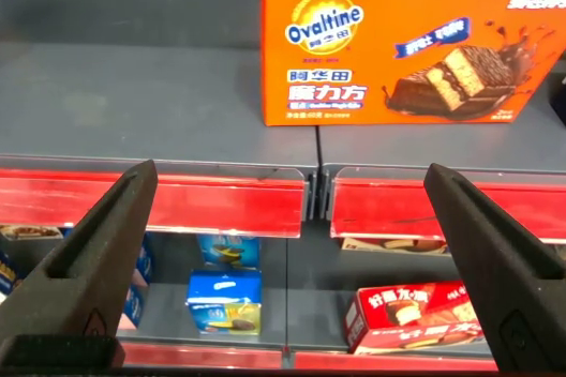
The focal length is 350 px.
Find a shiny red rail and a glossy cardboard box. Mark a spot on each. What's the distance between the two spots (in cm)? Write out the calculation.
Shiny red rail: pixel (227, 200), depth ~ 23.6 cm
Glossy cardboard box: pixel (415, 56), depth ~ 22.5 cm
Gap across the image ~ 15.3 cm
Depth gap = 23.6 - 22.5 = 1.1 cm
Straight-line distance = sqrt(gap across the image**2 + depth gap**2) = sqrt(15.3**2 + 1.1**2) = 15.3 cm
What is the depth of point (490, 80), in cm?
24.0
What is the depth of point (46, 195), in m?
0.233
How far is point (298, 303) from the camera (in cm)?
59.0
